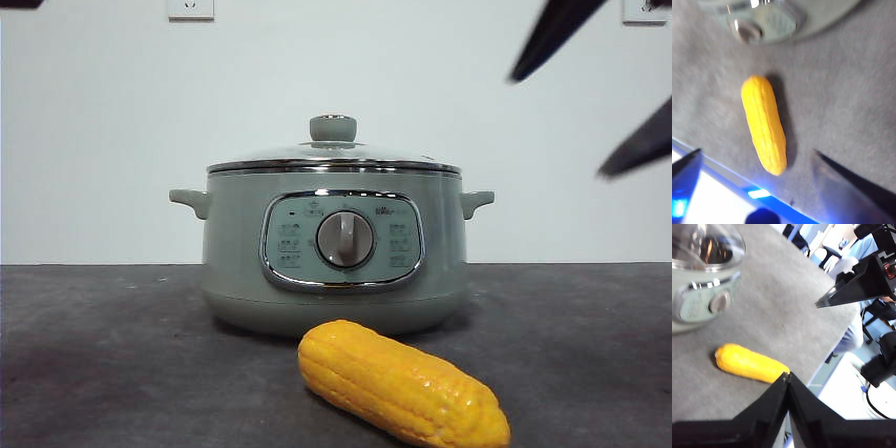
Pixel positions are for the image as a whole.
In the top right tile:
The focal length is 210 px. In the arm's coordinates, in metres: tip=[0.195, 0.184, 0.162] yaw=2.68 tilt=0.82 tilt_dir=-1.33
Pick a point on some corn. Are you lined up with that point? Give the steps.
Corn: at (763, 124)
Where the gripper would land if lowered vertically: (761, 163)
Offset right in the image ~ -0.076 m
Offset up in the image ~ 0.047 m
Image right, in the arm's axes = (cos(yaw), sin(yaw)) = (cos(2.68), sin(2.68)) = (-0.895, 0.445)
Image up, in the arm's axes = (-sin(yaw), cos(yaw)) = (-0.445, -0.895)
Move = offset right * image right + offset up * image up = -0.076 * (-0.895, 0.445) + 0.047 * (-0.445, -0.895) = (0.047, -0.076) m
Target = tip + move = (0.195, 0.184) + (0.047, -0.076) = (0.242, 0.108) m
Length of the move = sqrt(0.047**2 + (-0.076)**2) = 0.089 m
Lined up (within 0.02 m)? 0.089 >= 0.02, so no
